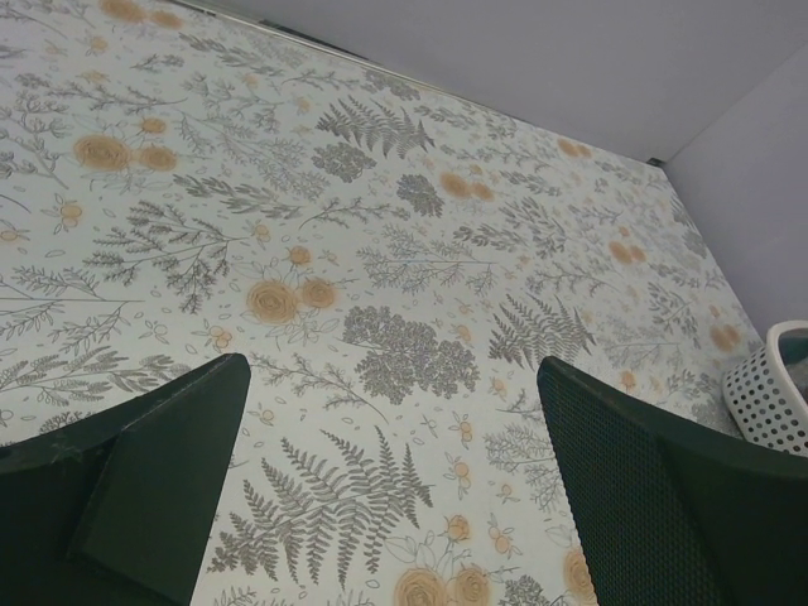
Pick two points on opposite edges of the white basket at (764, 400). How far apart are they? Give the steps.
Physical span ≈ 8.8 cm
Edges: (722, 388), (797, 388)
Span in the image = 797 - 722 = 75 px
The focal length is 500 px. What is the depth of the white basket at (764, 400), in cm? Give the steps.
Depth = focal length × physical span / span in the image = 500 × 8.8 / 75 = 58.7 cm
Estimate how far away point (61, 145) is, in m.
0.38
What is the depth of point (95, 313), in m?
0.33
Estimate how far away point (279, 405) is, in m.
0.35
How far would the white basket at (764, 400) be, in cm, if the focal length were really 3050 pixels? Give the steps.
Depth = focal length × physical span / span in the image = 3050 × 8.8 / 75 = 357.9 cm
